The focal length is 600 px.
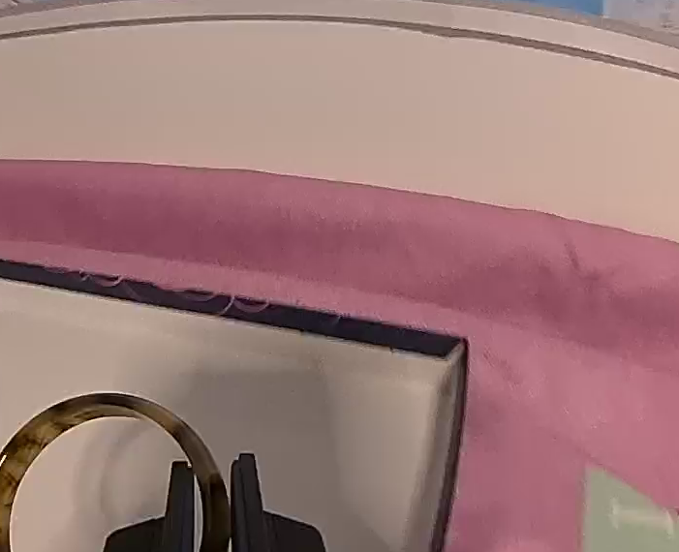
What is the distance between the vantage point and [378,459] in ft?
0.769

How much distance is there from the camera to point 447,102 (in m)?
0.308

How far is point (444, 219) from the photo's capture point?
0.327 m

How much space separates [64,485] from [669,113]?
1.135 feet

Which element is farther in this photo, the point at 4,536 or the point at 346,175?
the point at 346,175

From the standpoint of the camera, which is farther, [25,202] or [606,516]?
[25,202]

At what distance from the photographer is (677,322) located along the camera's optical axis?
0.308 m

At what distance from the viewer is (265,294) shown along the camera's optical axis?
277mm

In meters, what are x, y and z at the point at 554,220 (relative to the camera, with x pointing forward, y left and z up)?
(0.319, -0.122, 0.032)

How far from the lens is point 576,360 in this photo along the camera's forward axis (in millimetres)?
272

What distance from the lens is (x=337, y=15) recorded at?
29.5 cm

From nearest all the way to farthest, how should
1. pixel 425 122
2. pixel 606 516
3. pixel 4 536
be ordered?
pixel 4 536
pixel 606 516
pixel 425 122

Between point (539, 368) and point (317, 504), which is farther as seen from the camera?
point (539, 368)

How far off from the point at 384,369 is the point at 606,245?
0.151 metres

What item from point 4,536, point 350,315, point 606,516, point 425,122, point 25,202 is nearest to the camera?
point 4,536

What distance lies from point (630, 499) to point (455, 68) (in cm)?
22.0

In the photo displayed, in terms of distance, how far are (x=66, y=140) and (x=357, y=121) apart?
20.3cm

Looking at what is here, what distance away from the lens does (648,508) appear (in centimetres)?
20.5

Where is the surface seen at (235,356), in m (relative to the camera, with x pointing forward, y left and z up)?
(0.276, 0.049, -0.038)

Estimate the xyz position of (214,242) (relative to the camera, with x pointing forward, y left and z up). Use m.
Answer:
(0.355, 0.075, 0.021)

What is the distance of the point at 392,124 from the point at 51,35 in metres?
0.222

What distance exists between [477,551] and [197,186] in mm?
256

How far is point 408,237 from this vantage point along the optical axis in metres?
0.331
